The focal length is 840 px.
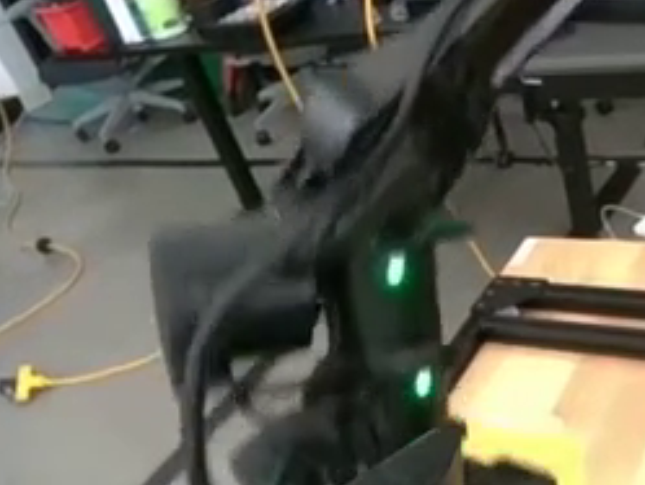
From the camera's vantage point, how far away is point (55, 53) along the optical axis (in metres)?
3.05

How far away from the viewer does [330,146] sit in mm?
396

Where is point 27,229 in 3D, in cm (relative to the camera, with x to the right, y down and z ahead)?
(-123.2, -4.0, 404.6)

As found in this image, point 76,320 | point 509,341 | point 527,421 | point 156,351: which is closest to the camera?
point 527,421

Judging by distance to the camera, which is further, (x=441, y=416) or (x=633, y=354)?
(x=633, y=354)

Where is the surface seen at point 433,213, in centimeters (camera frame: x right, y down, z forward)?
(5.2, -1.3, 39.4)

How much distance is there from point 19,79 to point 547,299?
5.17m

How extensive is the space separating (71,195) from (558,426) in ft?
12.63

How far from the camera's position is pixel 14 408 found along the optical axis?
2.78 meters

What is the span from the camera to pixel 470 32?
378 millimetres

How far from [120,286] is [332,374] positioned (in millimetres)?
2966

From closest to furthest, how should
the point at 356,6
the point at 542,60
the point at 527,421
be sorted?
the point at 527,421, the point at 542,60, the point at 356,6

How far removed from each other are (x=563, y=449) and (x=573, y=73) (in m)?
0.56

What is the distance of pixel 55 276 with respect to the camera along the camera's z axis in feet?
11.66

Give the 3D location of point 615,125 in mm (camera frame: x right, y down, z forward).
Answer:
(1135, -465, 3167)

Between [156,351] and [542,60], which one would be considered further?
[156,351]

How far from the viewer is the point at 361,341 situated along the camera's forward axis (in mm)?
399

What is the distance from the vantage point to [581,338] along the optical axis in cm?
73.4

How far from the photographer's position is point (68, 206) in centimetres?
415.1

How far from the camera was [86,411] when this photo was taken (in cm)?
264.0

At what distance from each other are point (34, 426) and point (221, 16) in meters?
1.30

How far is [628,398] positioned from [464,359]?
167 millimetres

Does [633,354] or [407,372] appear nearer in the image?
[407,372]
